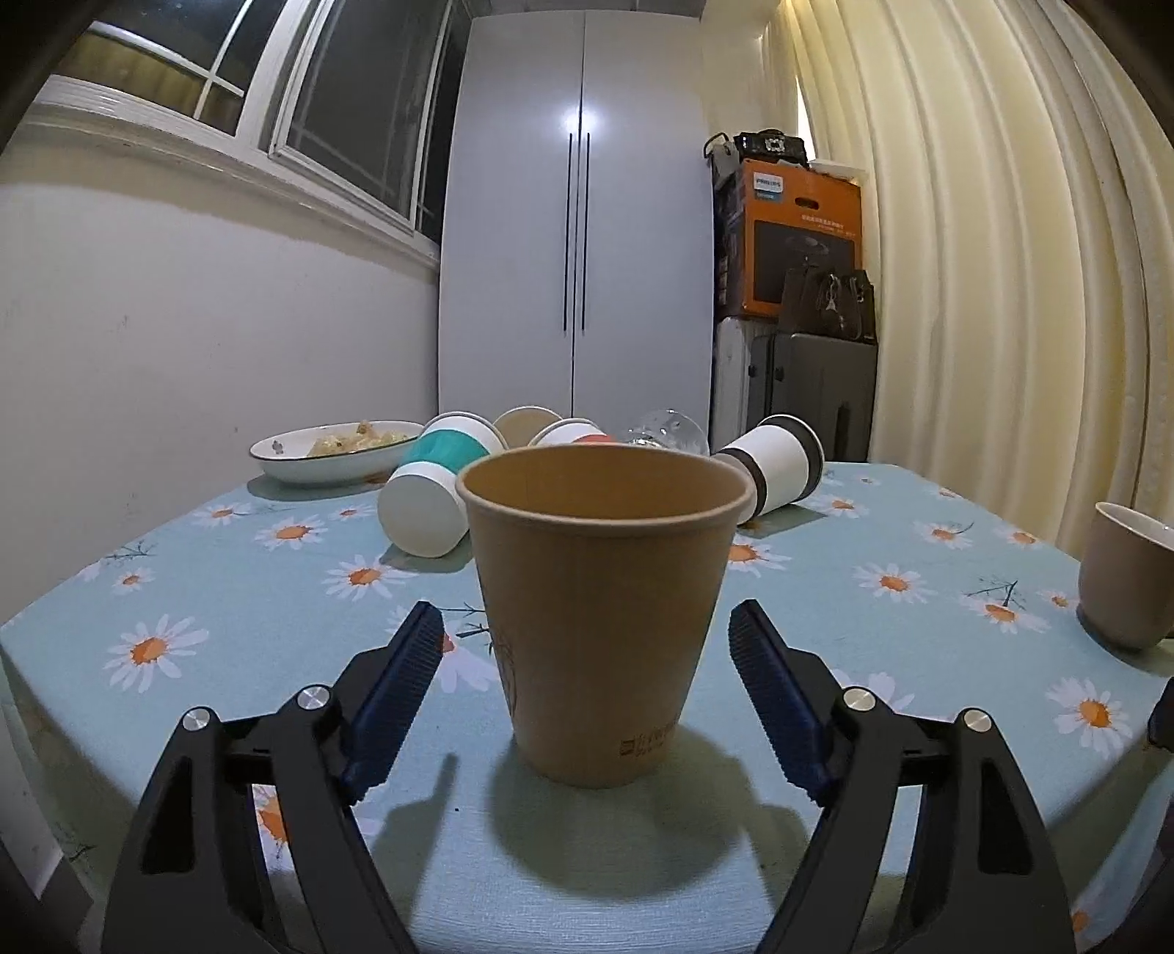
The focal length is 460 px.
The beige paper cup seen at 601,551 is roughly 53 millimetres across.
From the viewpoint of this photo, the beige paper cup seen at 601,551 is 80 millimetres away.
